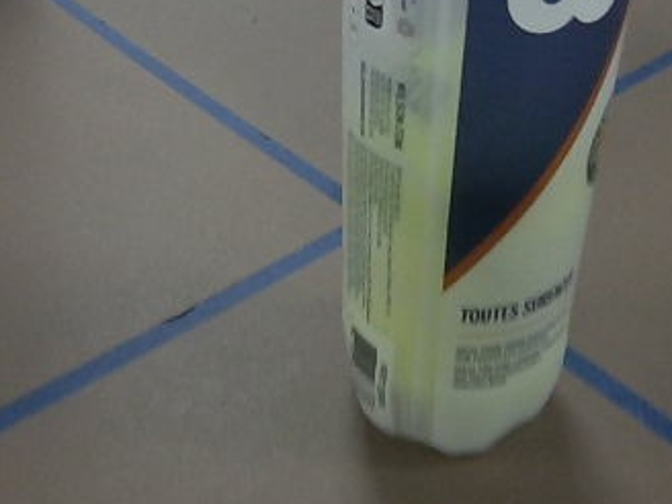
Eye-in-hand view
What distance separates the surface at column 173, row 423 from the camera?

339 mm

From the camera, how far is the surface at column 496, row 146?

246 mm

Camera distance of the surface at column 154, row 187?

428 mm

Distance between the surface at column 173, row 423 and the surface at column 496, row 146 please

160 mm

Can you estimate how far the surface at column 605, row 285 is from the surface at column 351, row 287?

122 mm

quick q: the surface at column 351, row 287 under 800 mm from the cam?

yes

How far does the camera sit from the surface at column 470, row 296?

283 mm

